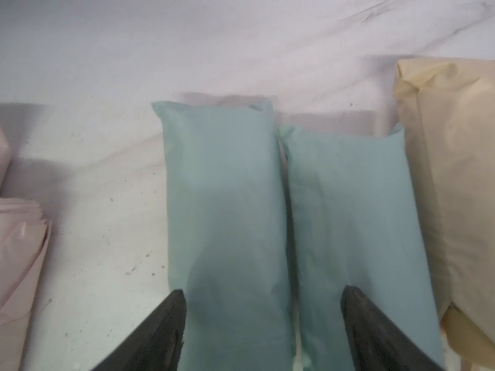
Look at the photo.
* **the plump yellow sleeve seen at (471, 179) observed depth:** 4.5 in.
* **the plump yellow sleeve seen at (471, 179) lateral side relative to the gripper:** Right.
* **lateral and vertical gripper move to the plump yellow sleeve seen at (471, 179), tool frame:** Right by 4.5 in, then up by 1.5 in.
